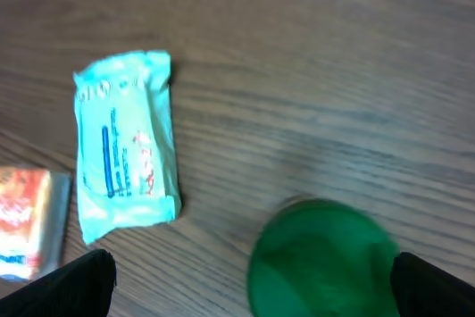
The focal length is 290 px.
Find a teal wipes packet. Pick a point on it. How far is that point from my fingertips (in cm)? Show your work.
Where the fingertips would meet: at (253, 266), depth ~ 9.5 cm
Teal wipes packet: at (125, 143), depth ~ 19.1 cm
Forward = object depth - fingertip depth = 19.1 - 9.5 = 9.6 cm
Right of the fingertips ~ -8.5 cm
Down from the fingertips ~ -4.6 cm
Straight-line distance = sqrt(forward**2 + right**2 + down**2) = sqrt(9.6**2 + (-8.5)**2 + (-4.6)**2) = 13.6 cm
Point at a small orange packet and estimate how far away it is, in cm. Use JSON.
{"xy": [14, 223], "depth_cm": 19.8}
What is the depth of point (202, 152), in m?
0.213
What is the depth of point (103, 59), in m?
0.233
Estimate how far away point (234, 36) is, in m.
0.219
